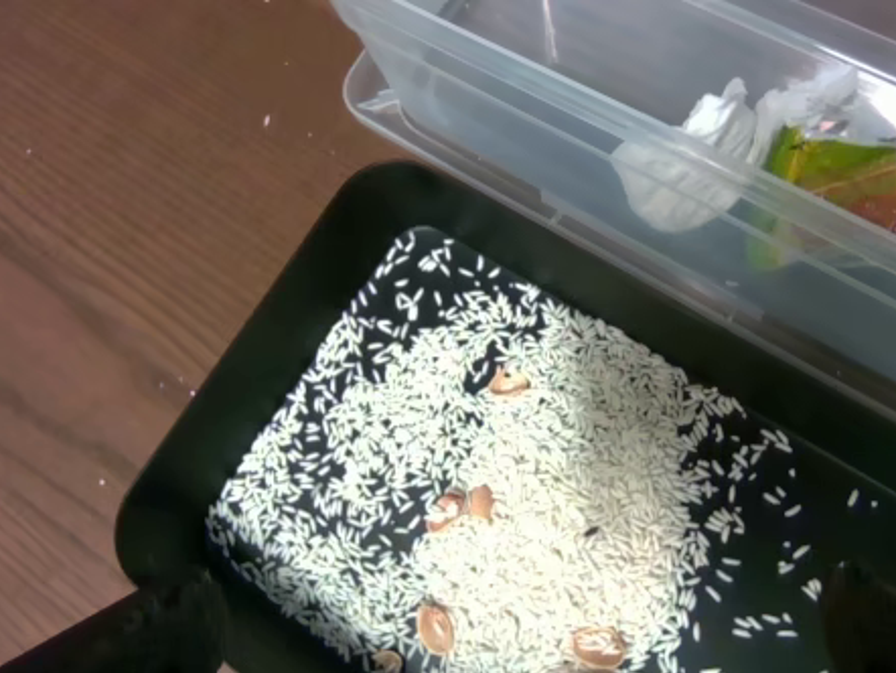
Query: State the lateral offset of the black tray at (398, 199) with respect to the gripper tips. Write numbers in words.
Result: five centimetres to the left
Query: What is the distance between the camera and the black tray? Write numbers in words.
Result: twenty-seven centimetres
